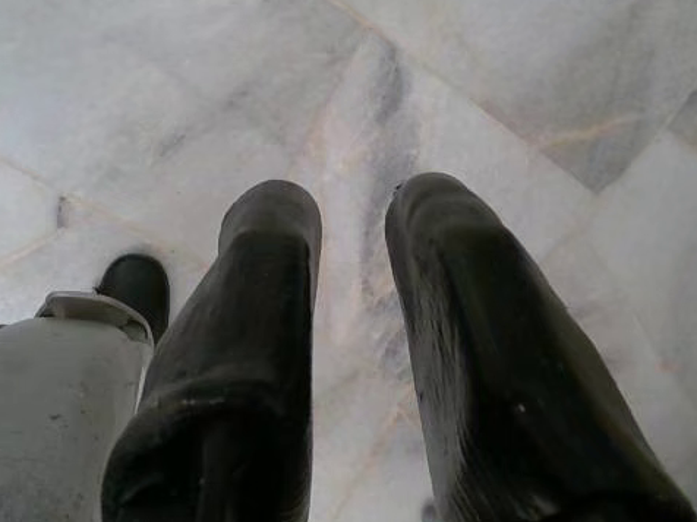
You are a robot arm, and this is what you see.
(1) Looking at this photo, is the point at <62, 127> or the point at <422, 164> farther from where the picture was taken?
A. the point at <62, 127> B. the point at <422, 164>
Solution: B
(2) Quick one: depth of the point at <60, 201>?
A. 57.5 cm B. 27.8 cm C. 245.9 cm D. 118.9 cm
Solution: A
(3) Do you think the point at <598, 237> or the point at <353, 111> is closer to the camera?
A. the point at <598, 237> B. the point at <353, 111>
Solution: B
